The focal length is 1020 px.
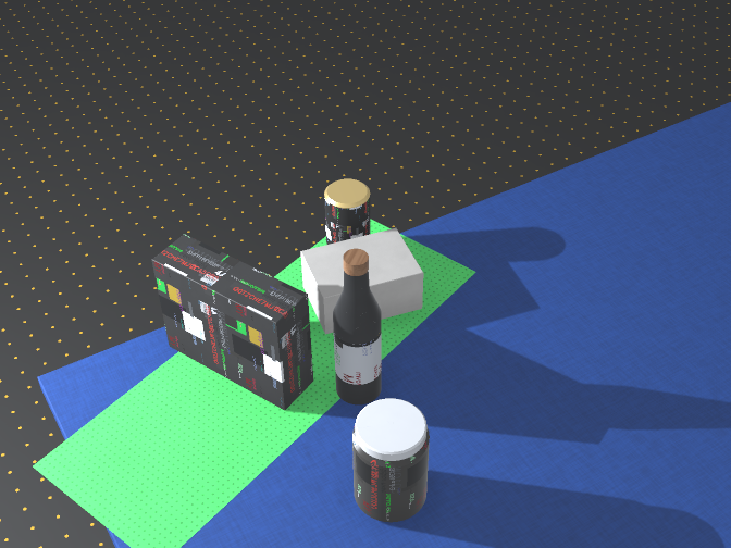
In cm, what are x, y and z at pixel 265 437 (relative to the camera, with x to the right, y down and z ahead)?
(-12.6, 20.7, 128.7)

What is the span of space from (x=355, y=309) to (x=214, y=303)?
0.182 m

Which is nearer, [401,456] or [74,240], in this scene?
[401,456]

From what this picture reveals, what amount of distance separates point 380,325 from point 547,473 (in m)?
0.272

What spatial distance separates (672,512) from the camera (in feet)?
3.939

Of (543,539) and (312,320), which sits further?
(312,320)

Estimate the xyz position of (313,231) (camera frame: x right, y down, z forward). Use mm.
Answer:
(-139, -115, 2729)

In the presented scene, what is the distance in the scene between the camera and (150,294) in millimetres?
2554

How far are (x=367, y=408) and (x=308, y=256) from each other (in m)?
0.344

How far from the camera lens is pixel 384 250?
4.733 ft

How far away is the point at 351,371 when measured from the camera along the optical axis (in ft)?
4.208

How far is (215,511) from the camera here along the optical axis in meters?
1.206

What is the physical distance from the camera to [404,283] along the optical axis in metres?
1.408

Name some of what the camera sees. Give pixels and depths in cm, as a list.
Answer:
- bottle (357, 334): 123.6 cm
- jar (391, 460): 111.3 cm
- box (235, 320): 126.1 cm

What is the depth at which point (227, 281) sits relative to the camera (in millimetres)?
1265

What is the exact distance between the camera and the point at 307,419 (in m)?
1.309

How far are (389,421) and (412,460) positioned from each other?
0.050 meters
